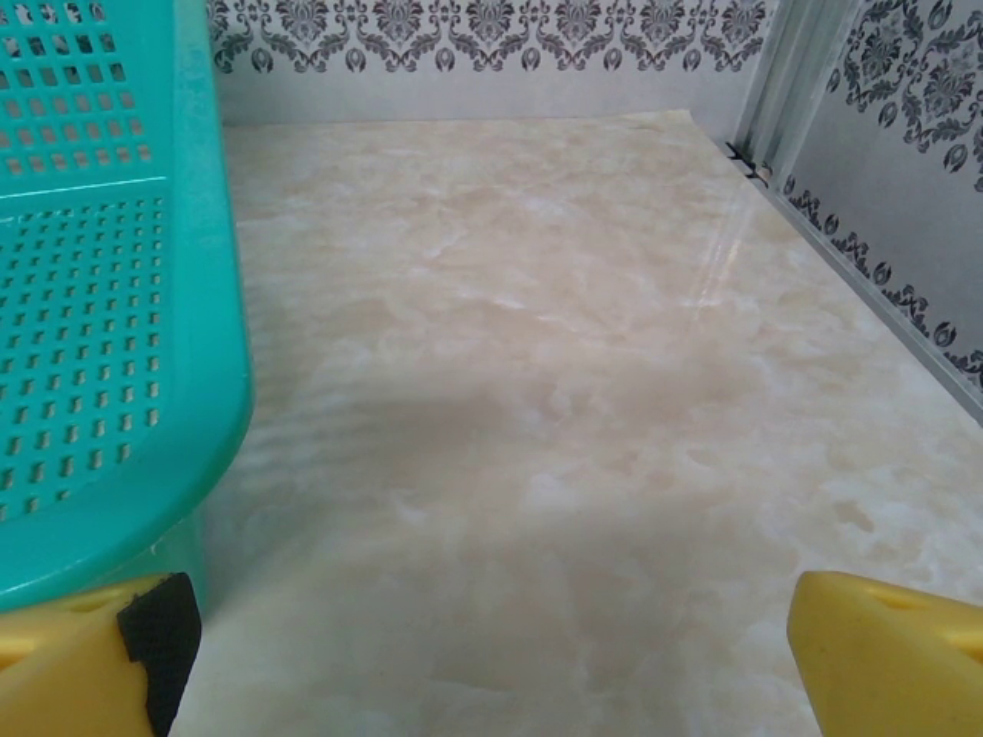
<question>How far must the jaws travel forward to reach the level of the teal basket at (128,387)?
A) 0.059m
B) 0.091m
C) 0.038m
D) 0.141m</question>
<answer>D</answer>
<question>The teal basket left of the gripper?
A) No
B) Yes</question>
<answer>B</answer>
